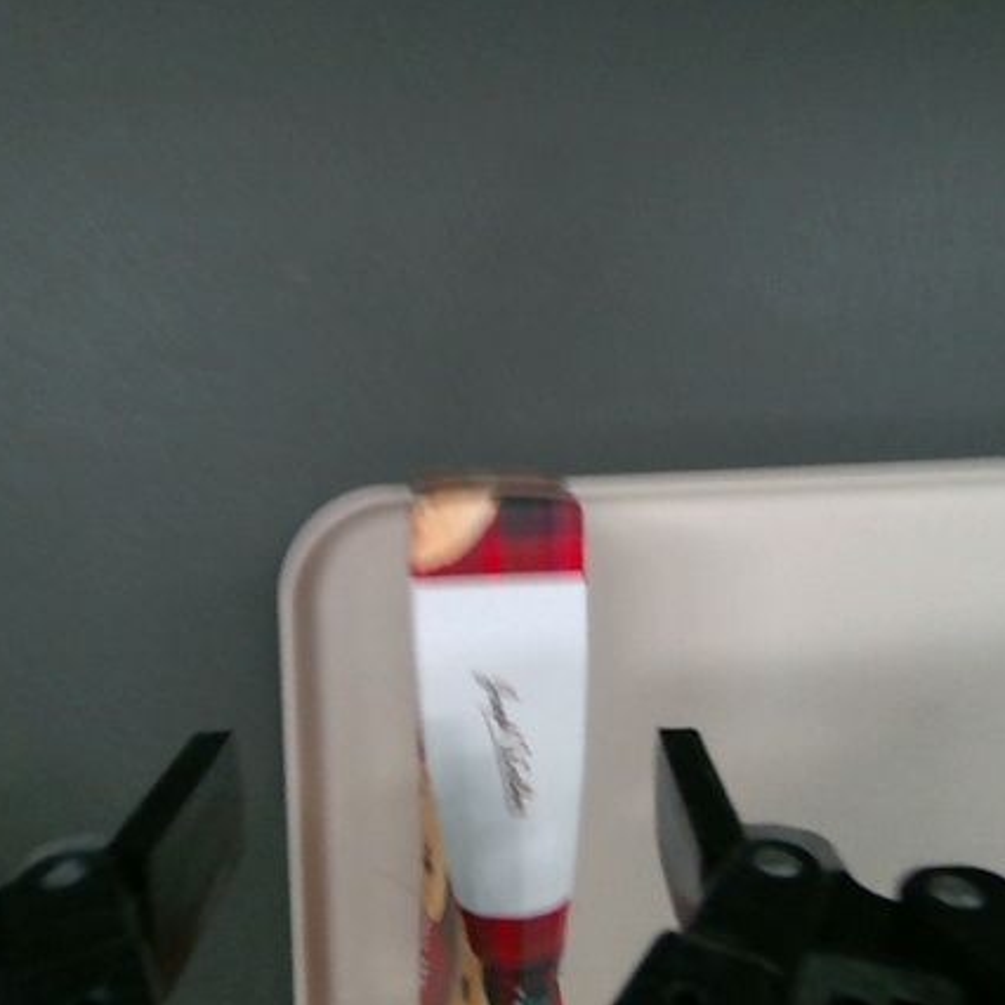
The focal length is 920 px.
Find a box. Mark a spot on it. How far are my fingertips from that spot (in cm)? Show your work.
Where the fingertips would meet: at (438, 749), depth ≈ 16.3 cm
Box: at (496, 763), depth ≈ 18.4 cm
Forward = object depth − fingertip depth = 18.4 − 16.3 = 2.1 cm
Right of the fingertips ≈ 1.0 cm
Down from the fingertips ≈ 1.0 cm
Total distance = √(forward² + right² + down²) = √(2.1² + 1.0² + 1.0²) = 2.5 cm
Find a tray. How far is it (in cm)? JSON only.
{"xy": [925, 730], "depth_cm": 29.6}
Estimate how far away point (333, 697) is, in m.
0.28
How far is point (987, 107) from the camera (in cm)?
30.9
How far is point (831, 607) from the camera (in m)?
0.30
